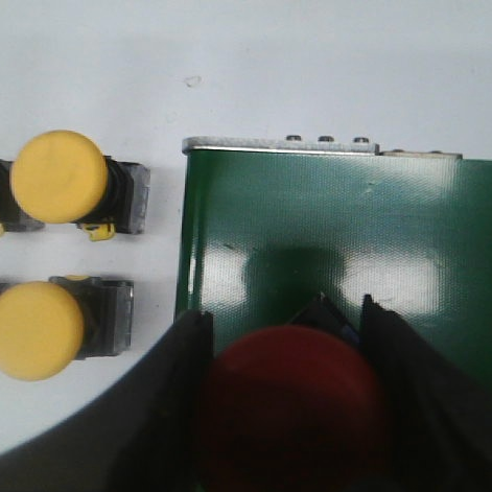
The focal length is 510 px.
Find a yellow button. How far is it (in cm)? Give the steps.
Position in the image: (34, 323)
Edge pixels: (32, 282), (32, 380)
Apparent size = 380 − 282 = 98 px
Actual size ≈ 3.8 cm
Depth = focal length × actual size / apparent size = 510 × 3.8 / 98 = 19.8 cm
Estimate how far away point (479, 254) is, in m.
0.199
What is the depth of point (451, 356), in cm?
19.6
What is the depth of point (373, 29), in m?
0.282
